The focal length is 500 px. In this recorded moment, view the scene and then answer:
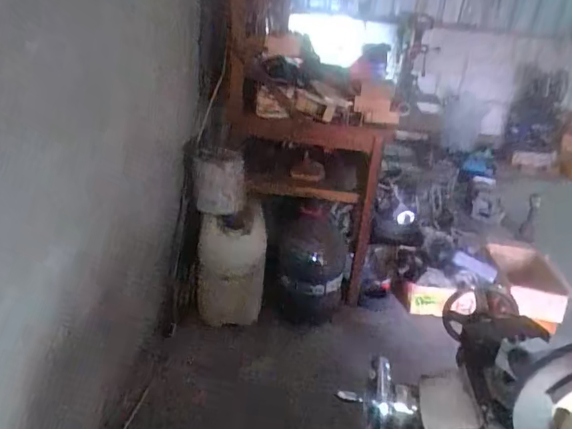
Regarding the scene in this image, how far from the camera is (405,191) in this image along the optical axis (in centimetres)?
253.8

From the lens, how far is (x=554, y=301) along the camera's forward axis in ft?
5.731

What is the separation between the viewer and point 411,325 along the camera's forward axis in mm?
1837

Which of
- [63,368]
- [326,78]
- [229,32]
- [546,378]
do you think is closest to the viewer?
[546,378]

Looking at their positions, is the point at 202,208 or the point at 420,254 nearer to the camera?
the point at 202,208

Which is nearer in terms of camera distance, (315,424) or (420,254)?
(315,424)

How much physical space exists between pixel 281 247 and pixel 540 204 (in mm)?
1433

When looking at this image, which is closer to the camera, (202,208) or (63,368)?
(63,368)

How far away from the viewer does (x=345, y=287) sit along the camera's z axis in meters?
1.932

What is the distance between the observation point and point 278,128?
1.917 m

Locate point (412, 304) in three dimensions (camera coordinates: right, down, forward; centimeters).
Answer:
(49.5, 35.3, 196.5)

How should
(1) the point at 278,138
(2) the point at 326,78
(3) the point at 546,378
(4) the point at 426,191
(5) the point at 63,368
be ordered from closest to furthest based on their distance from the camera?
(3) the point at 546,378 < (5) the point at 63,368 < (2) the point at 326,78 < (1) the point at 278,138 < (4) the point at 426,191

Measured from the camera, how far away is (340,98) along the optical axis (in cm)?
161.2

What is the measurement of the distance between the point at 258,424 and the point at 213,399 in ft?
0.520

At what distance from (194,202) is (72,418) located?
29.83 inches

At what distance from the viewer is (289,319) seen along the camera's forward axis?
1.974m

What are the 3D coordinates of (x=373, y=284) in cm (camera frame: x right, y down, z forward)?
(35.8, 28.8, 205.7)

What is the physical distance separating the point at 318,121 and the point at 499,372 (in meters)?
1.186

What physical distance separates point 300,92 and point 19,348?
1143 mm

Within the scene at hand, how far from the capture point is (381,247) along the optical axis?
7.210 ft

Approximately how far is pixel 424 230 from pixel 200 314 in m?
1.025

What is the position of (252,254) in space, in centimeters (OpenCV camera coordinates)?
(-11.6, 13.8, 171.7)

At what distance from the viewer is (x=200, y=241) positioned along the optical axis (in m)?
1.725
